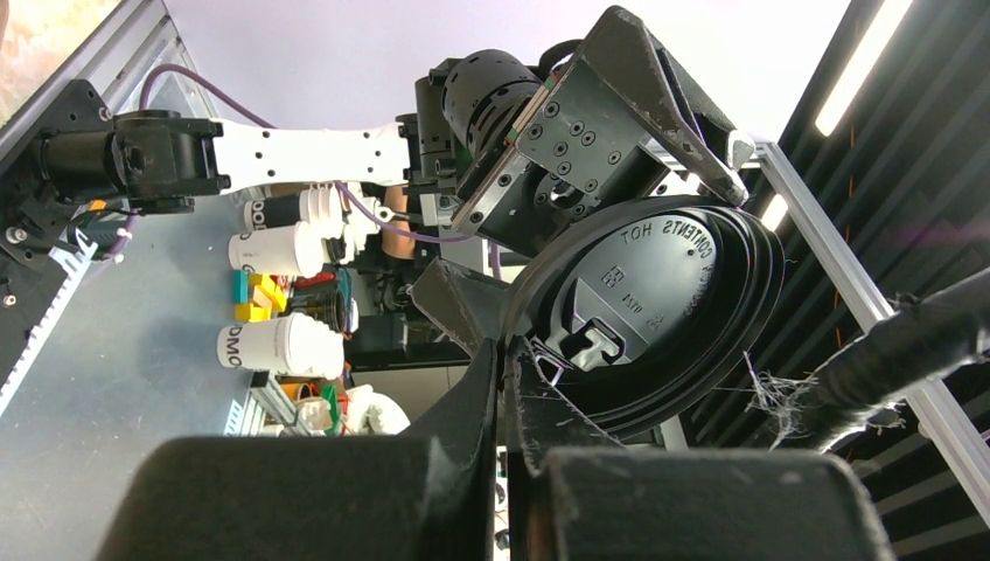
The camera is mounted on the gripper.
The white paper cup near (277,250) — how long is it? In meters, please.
Around 0.139 meters long.
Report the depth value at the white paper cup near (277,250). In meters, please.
0.785 meters, roughly.
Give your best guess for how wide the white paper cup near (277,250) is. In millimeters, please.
72 millimeters, roughly.
